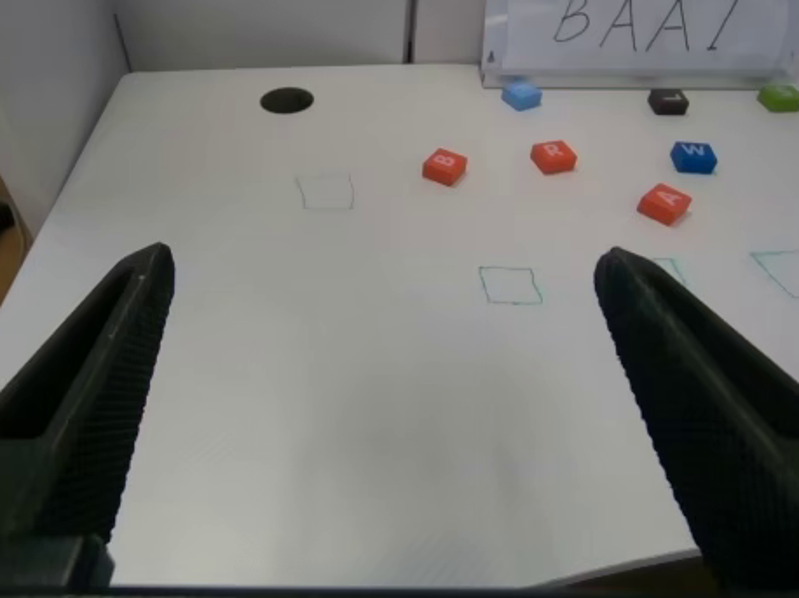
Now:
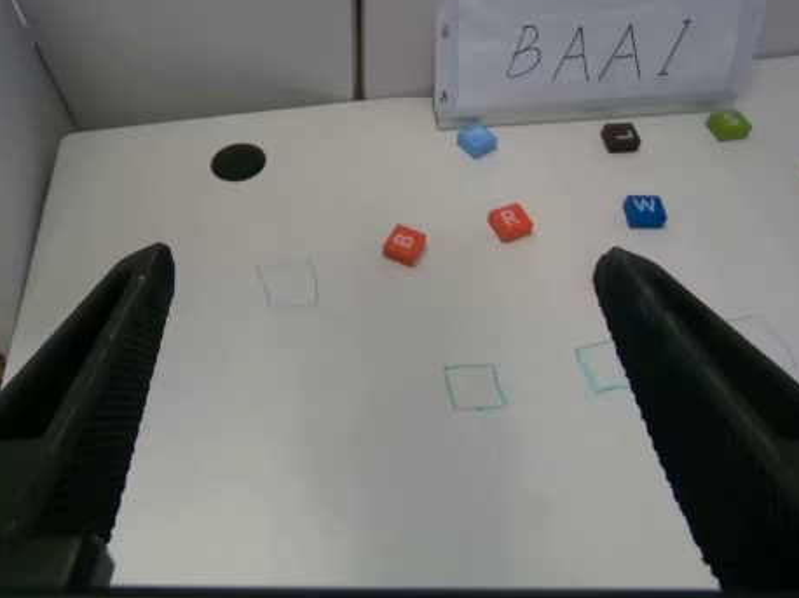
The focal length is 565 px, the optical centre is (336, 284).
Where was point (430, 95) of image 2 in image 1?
[477, 61]
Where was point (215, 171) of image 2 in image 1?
[263, 106]
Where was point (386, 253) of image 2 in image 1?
[426, 172]
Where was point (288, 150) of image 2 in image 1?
[337, 95]
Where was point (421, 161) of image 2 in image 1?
[465, 110]
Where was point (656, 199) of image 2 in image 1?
[706, 146]
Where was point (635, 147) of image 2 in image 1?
[684, 110]
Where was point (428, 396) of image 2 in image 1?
[461, 289]
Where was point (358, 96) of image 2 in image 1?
[408, 60]
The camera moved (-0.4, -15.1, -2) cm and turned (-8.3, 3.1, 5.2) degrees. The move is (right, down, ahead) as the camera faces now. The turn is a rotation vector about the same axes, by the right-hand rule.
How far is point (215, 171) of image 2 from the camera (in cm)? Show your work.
Match in image 1: (263, 106)
Lens distortion: small
With the camera's turn undone = (263, 106) rotated by (8.3, -3.1, -5.2) degrees = (206, 18)
Shift in y = 18 - 171 = -153 px
Pixels from centre = 18 - 284 = -266 px
Depth = (focal length * move down - pixels from centre * move ahead) / shift = (565 * (-15.1) - (-266) * (-2)) / (-153) = (-8531.5 - 532) / (-153) = -9063.5 / (-153) = 59.2 cm
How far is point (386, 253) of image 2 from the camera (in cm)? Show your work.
Match in image 1: (426, 172)
Lens distortion: small
With the camera's turn undone = (426, 172) rotated by (8.3, -3.1, -5.2) degrees = (383, 78)
Shift in y = 78 - 253 = -175 px
Pixels from centre = 78 - 284 = -206 px
Depth = (focal length * move down - pixels from centre * move ahead) / shift = (565 * (-15.1) - (-206) * (-2)) / (-175) = (-8531.5 - 412) / (-175) = -8943.5 / (-175) = 51.1 cm
